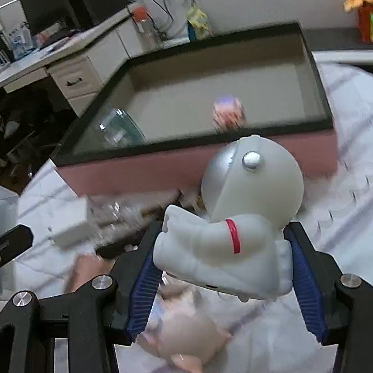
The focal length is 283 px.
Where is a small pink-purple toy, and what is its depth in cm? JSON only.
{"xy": [228, 114], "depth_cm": 23.4}
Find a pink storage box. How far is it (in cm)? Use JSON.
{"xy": [139, 172], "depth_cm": 25.1}
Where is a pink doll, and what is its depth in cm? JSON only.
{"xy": [184, 334], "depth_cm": 13.5}
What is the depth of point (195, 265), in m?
0.09
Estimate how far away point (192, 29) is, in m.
1.20
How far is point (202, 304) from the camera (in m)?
0.17
